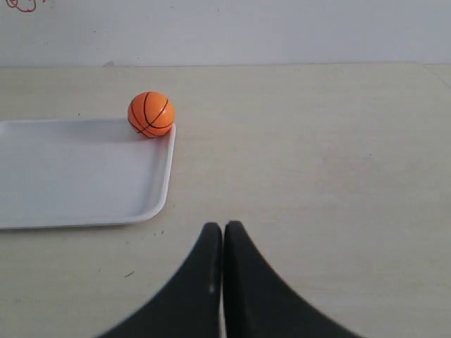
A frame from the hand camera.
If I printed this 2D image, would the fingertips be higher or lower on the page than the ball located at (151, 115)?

lower

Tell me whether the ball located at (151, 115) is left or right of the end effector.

left

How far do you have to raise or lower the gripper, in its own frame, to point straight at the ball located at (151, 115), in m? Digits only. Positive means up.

-0.03

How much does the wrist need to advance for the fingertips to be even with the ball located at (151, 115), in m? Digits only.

0.31

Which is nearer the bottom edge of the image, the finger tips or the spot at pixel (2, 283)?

the spot at pixel (2, 283)

